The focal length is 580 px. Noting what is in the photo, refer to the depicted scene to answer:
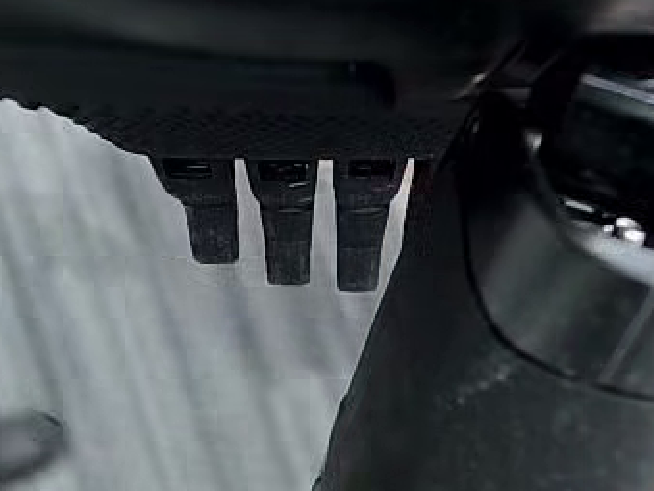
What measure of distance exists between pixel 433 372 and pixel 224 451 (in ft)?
2.17

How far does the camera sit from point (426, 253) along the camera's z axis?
74mm

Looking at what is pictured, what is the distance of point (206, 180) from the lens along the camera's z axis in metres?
0.13

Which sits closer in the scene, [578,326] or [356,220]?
[578,326]

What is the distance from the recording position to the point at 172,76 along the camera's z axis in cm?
6.3

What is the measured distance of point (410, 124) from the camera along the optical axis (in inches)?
3.02

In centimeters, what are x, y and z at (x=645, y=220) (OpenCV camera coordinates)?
(3.6, -0.3, 6.6)

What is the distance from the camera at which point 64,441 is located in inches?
23.78

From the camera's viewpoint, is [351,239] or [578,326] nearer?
[578,326]

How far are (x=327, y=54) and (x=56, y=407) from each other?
64.1 cm

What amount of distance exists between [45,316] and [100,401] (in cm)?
10.6

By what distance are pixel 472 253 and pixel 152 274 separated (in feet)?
2.12

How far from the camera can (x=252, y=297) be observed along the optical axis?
729 millimetres

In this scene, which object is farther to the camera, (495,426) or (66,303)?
(66,303)

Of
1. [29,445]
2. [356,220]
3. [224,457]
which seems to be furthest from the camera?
[224,457]

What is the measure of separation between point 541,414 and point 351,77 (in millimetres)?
44

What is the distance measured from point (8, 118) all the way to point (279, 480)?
51.1 centimetres

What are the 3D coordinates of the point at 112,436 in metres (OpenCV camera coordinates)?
(-0.228, 0.202, 0.626)

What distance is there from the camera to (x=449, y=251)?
70mm

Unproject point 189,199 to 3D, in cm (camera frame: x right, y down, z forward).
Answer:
(-3.2, -1.1, 13.8)

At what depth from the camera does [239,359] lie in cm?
70.6

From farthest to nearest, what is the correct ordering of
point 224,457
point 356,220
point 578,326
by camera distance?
point 224,457 → point 356,220 → point 578,326

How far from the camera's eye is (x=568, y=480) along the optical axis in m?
0.07
